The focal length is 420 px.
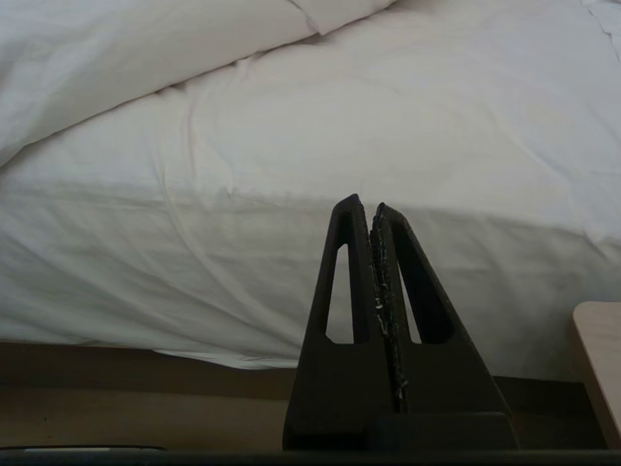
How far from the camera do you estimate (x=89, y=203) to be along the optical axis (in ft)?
1.27

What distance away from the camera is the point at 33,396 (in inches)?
31.62

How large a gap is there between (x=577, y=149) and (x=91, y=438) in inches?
33.69

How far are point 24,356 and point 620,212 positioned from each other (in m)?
0.94

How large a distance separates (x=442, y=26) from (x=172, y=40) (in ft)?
1.14

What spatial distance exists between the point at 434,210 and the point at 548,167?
10.5cm

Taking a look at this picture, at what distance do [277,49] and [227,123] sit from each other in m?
0.16

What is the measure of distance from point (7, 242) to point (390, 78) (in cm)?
41.4

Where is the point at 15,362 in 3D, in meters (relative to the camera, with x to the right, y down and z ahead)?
(-0.538, 0.238, 0.797)

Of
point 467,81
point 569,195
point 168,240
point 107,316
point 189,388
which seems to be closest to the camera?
point 569,195

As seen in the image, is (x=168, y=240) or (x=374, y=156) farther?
(x=168, y=240)

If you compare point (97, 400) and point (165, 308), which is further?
point (97, 400)

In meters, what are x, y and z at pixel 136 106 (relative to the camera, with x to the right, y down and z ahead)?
(-0.170, -0.124, 0.420)

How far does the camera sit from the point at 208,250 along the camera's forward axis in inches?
15.08

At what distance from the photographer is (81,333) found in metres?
0.49

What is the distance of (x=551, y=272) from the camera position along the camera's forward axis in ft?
1.11

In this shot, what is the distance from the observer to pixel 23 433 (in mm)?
763

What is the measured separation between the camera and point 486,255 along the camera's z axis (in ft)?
1.11

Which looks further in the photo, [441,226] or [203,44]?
[203,44]

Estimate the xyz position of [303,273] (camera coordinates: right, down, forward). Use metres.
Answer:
(-0.006, 0.037, 0.378)

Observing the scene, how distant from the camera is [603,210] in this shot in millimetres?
318

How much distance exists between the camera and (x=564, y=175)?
1.079 feet

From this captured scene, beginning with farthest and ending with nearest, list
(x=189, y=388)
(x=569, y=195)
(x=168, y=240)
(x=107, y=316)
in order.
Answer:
1. (x=189, y=388)
2. (x=107, y=316)
3. (x=168, y=240)
4. (x=569, y=195)
